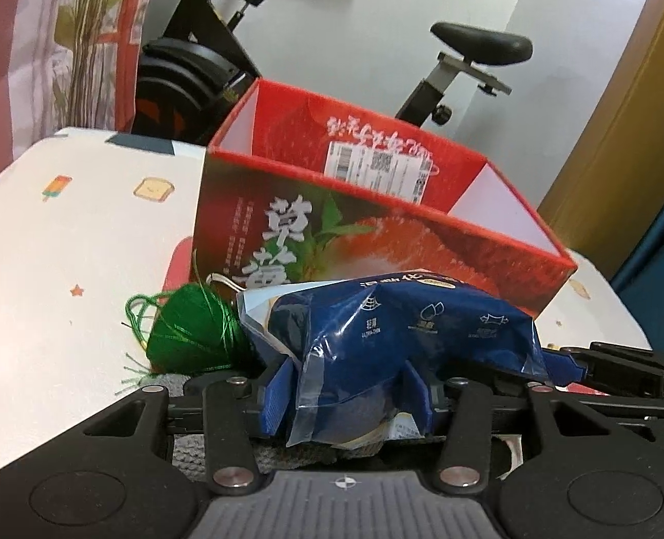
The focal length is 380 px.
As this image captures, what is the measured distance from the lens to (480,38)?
685mm

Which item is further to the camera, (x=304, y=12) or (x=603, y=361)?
(x=304, y=12)

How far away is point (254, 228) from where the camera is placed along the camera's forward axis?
0.808 ft

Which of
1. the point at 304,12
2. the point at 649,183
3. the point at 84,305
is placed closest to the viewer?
the point at 84,305

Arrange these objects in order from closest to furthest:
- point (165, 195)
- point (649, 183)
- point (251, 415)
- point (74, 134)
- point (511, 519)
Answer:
point (511, 519), point (251, 415), point (165, 195), point (74, 134), point (649, 183)

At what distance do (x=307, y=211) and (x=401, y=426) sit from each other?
14.5 centimetres

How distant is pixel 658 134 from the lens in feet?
1.755

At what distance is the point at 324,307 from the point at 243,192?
0.121 m

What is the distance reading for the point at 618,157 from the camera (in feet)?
1.897

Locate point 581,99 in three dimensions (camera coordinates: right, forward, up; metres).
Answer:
(0.522, 0.624, 0.362)

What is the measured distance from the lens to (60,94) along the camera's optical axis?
1.272 ft

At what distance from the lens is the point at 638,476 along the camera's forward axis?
0.045 metres

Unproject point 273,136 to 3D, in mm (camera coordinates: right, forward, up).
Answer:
(-69, 423, 154)

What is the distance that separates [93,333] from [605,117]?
0.834 meters

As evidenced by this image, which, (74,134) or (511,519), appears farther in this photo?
(74,134)

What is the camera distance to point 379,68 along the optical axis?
1021 mm

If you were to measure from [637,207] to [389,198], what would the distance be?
779 millimetres

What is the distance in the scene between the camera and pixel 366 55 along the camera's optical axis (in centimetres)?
99.2

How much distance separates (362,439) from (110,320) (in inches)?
8.06

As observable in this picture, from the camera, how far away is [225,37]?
27.70 inches

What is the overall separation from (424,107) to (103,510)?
93.0 cm

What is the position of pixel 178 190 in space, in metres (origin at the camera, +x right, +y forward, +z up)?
(-0.170, 0.394, 0.088)
